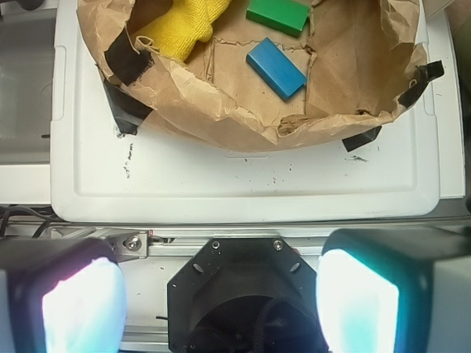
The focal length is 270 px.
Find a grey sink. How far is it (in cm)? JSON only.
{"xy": [0, 105], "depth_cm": 34.2}
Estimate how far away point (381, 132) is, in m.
0.279
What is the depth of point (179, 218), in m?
0.275
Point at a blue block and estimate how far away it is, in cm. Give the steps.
Pixel: (277, 68)
Opposite edges: (254, 47), (296, 91)
Span in pixels = √((296 − 254)² + (91 − 47)²) = 61 px
Physical span ≈ 6.2 cm
Distance from the camera = focal length × physical span ÷ span in pixels = 270 × 6.2 ÷ 61 = 27.4 cm
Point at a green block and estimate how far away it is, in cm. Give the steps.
Pixel: (279, 11)
Opposite edges: (249, 2), (306, 22)
Span in pixels = √((306 − 249)² + (22 − 2)²) = 60 px
Physical span ≈ 6.2 cm
Distance from the camera = focal length × physical span ÷ span in pixels = 270 × 6.2 ÷ 60 = 27.9 cm
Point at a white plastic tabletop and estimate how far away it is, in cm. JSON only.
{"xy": [248, 180], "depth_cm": 27.8}
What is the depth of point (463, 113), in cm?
29.2
